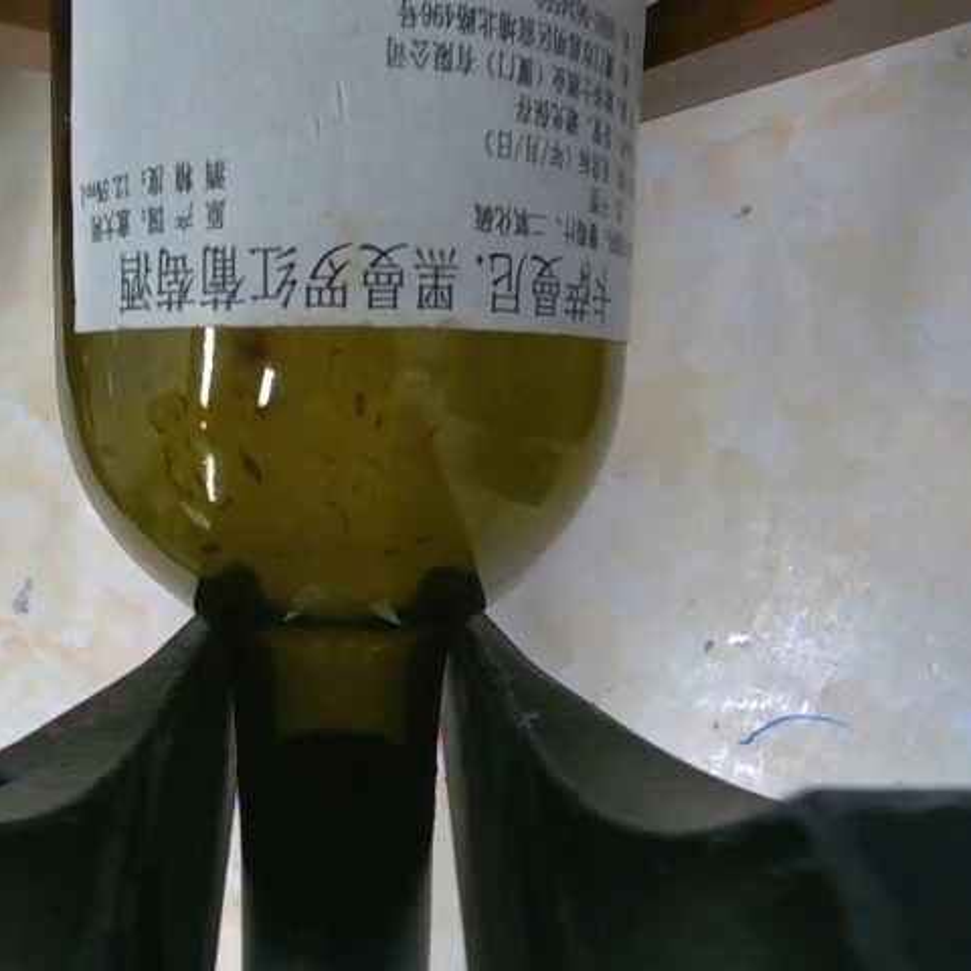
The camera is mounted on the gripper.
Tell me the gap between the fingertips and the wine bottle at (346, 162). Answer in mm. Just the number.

83

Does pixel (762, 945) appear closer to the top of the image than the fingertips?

no

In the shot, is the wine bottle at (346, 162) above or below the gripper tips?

above

